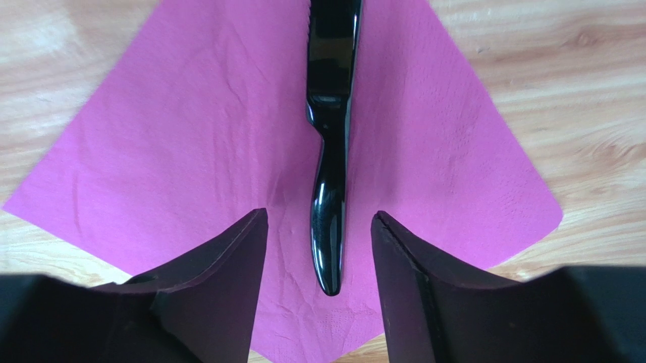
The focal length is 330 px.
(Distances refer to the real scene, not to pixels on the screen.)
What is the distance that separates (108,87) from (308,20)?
0.087m

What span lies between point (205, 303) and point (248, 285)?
0.040 meters

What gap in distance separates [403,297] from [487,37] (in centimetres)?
10.6

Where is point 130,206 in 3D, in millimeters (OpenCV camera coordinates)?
(-94, 13, 161)

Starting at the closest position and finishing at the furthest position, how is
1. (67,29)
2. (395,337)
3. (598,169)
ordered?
(395,337)
(67,29)
(598,169)

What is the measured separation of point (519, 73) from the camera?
0.135 m

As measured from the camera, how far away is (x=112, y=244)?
6.78 inches

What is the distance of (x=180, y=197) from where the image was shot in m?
0.159

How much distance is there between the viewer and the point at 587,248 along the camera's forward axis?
0.180 metres

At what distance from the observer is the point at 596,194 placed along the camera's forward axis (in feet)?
0.535

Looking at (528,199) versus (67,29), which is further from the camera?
(528,199)

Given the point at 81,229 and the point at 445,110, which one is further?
the point at 81,229

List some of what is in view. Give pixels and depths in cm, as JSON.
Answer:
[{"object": "black knife", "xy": [331, 113], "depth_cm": 13.9}]

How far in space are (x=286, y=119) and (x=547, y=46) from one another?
11.0cm

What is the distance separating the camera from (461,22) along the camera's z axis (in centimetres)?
12.5

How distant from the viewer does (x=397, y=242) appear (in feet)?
0.332

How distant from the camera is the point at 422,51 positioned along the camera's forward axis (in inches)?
5.10

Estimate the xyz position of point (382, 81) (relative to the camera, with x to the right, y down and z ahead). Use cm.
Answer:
(2.6, -4.1, 13.5)
